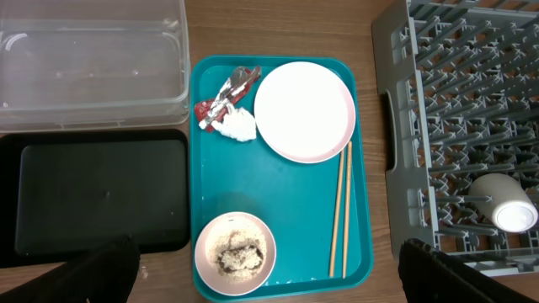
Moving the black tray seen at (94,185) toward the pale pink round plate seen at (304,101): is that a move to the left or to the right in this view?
right
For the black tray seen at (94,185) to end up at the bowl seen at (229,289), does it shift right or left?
right
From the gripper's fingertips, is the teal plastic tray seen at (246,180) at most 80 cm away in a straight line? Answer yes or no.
Yes
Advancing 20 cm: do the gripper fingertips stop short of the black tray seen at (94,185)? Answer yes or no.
Yes
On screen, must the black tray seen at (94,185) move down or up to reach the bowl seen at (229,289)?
down
